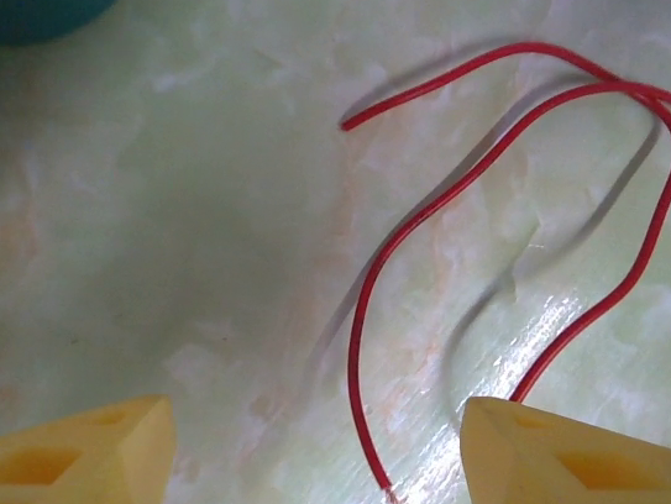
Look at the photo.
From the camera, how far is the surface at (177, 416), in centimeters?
Around 14.6 centimeters.

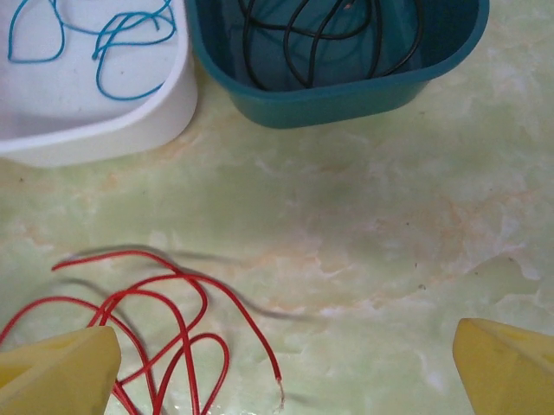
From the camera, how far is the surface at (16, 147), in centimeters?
Around 17.5 centimeters.

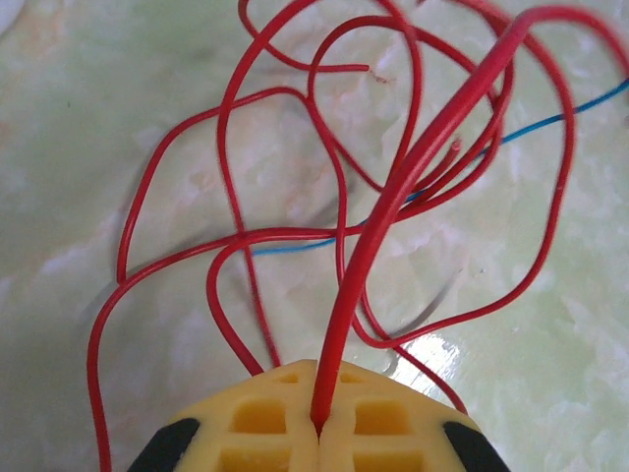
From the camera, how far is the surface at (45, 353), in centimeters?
Around 13.3 centimeters.

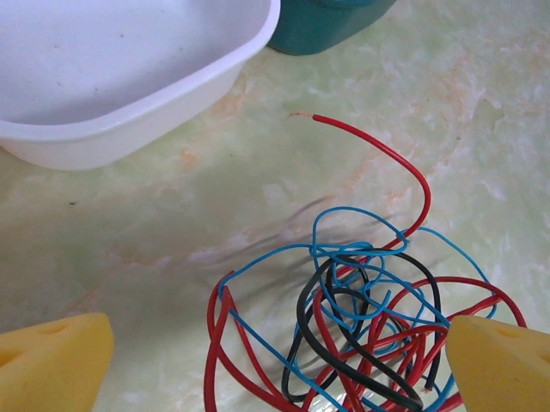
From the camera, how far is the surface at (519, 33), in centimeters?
Around 36.1 centimeters.

